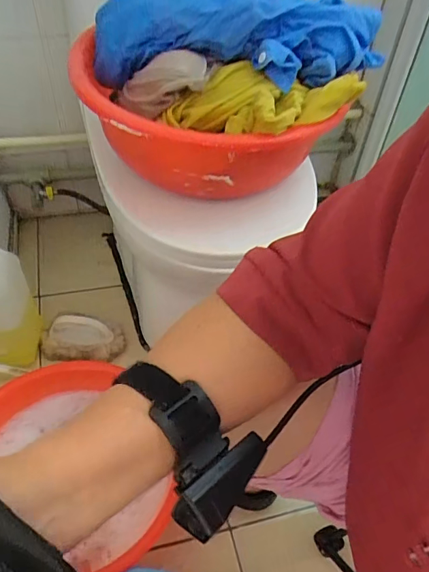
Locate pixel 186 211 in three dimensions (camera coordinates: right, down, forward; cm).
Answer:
(-4.5, -11.6, 71.4)

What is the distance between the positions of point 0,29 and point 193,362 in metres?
0.91

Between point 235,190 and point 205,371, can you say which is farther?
point 235,190

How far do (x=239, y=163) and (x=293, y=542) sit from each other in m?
0.62

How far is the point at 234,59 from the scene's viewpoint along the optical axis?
0.57m

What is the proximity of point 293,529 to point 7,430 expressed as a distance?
0.54 metres

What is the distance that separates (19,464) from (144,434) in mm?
67

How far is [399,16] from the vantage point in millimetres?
1016

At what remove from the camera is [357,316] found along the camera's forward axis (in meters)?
0.28

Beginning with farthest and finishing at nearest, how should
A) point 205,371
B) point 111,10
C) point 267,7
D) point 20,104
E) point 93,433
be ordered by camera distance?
1. point 20,104
2. point 111,10
3. point 267,7
4. point 205,371
5. point 93,433

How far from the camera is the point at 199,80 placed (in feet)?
1.82

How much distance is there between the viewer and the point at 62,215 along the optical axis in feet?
4.13

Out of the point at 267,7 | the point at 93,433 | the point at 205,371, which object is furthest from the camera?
the point at 267,7

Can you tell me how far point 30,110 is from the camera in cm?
129.0

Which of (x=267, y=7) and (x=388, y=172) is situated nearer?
(x=388, y=172)

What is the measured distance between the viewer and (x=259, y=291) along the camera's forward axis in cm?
30.7

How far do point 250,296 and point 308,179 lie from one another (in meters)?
0.45

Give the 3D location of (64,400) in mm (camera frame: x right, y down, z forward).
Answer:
(-286, 219, 836)

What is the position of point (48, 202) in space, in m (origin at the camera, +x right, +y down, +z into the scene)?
(-0.443, -0.219, 1.207)

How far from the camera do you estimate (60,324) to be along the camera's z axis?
97.9 centimetres

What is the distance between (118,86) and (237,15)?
0.675ft

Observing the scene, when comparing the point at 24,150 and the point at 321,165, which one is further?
the point at 321,165

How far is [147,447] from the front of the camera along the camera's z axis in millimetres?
253
